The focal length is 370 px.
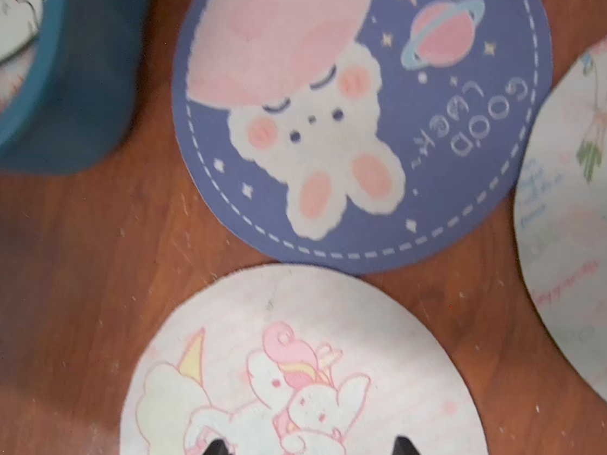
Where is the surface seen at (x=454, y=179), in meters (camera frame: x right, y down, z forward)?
(0.069, -0.020, 0.166)

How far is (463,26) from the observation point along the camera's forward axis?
172 mm

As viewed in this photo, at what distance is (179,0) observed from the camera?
0.20 meters

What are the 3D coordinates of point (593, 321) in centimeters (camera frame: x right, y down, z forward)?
(12.4, 3.7, 15.0)

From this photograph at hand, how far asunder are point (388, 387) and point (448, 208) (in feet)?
0.27

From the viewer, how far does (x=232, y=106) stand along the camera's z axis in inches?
7.41

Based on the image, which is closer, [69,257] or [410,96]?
[410,96]

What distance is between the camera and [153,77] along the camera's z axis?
0.20m

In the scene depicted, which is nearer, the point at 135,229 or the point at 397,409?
the point at 397,409

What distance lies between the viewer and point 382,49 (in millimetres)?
178

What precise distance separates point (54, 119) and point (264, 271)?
0.10 meters

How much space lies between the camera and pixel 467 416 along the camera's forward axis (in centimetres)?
15.6

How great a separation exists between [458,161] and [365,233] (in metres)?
0.05

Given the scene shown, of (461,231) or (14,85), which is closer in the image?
(461,231)

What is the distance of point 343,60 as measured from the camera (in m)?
0.18

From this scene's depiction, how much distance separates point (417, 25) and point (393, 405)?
0.541 feet

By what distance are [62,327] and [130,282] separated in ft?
0.15

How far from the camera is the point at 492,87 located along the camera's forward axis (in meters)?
0.17

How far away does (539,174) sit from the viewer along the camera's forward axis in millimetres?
159

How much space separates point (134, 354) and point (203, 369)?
0.04m

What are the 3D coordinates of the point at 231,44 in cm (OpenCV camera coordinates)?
(-3.6, -8.5, 19.1)
